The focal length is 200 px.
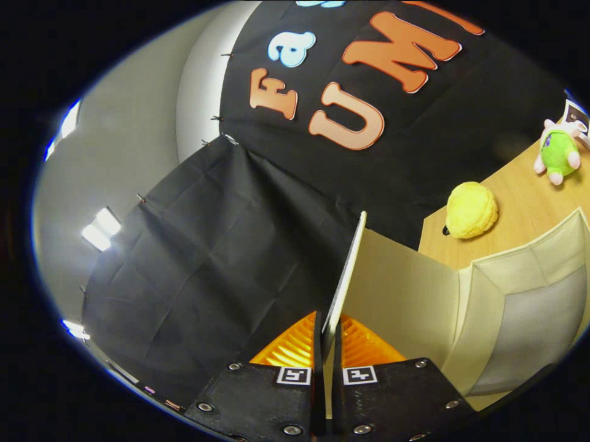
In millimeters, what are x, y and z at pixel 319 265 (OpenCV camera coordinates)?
(113, 247, 945)

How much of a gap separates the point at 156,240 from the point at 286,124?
0.967 meters

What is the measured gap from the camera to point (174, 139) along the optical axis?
185.8 centimetres

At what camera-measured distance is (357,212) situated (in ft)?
3.445

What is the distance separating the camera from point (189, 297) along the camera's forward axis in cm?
79.1

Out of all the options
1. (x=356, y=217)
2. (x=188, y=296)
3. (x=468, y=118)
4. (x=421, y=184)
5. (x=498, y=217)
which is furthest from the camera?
(x=356, y=217)

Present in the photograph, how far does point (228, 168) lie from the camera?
3.847ft

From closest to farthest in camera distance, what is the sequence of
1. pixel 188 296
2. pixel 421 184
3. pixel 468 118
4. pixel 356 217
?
1. pixel 468 118
2. pixel 421 184
3. pixel 188 296
4. pixel 356 217

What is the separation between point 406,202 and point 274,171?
0.751m

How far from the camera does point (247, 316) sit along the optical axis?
2.579 feet

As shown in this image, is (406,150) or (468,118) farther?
(406,150)

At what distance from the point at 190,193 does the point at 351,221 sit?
3.070ft

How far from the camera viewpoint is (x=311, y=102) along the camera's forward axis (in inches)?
28.60

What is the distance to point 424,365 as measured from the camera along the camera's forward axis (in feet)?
0.165

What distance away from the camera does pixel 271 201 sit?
3.526 ft

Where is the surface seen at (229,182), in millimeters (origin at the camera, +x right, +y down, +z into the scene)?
(-390, -257, 1126)

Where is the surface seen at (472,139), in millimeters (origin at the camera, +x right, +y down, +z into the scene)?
(581, -338, 426)

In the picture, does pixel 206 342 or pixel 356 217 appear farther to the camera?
pixel 356 217

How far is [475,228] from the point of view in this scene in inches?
13.79

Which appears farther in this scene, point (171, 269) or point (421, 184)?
point (171, 269)

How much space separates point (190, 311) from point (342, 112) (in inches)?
46.75

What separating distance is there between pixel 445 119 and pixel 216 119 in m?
1.360

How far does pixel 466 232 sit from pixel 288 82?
0.944m
